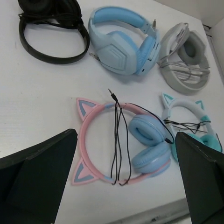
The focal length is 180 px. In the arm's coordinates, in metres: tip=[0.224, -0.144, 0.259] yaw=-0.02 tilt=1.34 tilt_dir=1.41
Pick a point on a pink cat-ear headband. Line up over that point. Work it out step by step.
Pink cat-ear headband: at (82, 139)
Going straight down, the gripper lands at: (61, 168)
Error right in the image ≈ 0.027 m
Error up in the image ≈ 0.055 m
Image right, in the arm's axes = (cos(yaw), sin(yaw)) = (cos(-0.02), sin(-0.02)) = (1.000, -0.020)
Image up, in the arm's axes = (-sin(yaw), cos(yaw)) = (0.020, 1.000)
Move = error right × image right + error up × image up = 0.027 × (1.000, -0.020) + 0.055 × (0.020, 1.000) = (0.028, 0.054) m
Goal = tip + move = (0.224, -0.144) + (0.028, 0.054) = (0.252, -0.090) m
Distance to move = √(0.028² + 0.054²) = 0.061 m
Lined up already (within 0.02 m)? 0.061 ≥ 0.02, so no
